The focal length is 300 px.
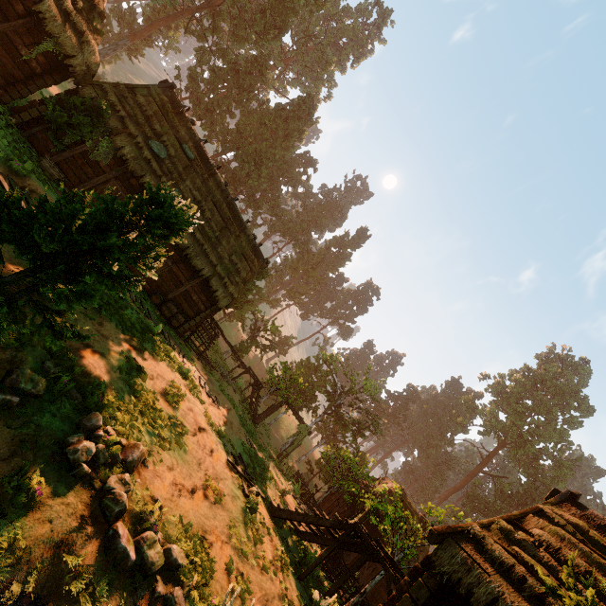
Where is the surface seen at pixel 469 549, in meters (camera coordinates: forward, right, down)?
(6.25, 3.43, 5.08)

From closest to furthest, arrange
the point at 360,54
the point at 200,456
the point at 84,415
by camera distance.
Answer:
the point at 84,415 < the point at 200,456 < the point at 360,54

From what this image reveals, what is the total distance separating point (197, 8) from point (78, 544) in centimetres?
4782

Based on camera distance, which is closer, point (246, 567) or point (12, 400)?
point (12, 400)

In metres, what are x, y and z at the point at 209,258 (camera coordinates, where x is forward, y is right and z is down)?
(17.89, -5.51, -2.60)

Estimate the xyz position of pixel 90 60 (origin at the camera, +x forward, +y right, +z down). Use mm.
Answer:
(13117, -9203, -10514)

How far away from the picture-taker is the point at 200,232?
1769 centimetres

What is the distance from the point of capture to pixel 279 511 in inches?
402

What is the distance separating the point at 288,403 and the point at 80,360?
2151 cm

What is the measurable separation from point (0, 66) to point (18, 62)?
0.64m

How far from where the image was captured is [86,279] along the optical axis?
9.10 metres

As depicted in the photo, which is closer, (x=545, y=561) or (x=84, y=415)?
(x=84, y=415)

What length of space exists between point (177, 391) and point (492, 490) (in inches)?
3267

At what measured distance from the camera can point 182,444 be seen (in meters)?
8.04

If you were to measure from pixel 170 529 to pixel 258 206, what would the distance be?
1846 inches

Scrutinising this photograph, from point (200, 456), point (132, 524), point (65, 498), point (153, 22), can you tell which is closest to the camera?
point (65, 498)

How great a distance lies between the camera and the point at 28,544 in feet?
12.0

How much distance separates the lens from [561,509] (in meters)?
8.65

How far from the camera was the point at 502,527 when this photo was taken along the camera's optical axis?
280 inches

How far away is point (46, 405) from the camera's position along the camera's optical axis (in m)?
5.01

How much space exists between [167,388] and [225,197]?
15.1 metres

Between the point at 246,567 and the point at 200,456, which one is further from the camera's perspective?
the point at 200,456

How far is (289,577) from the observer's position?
7801mm
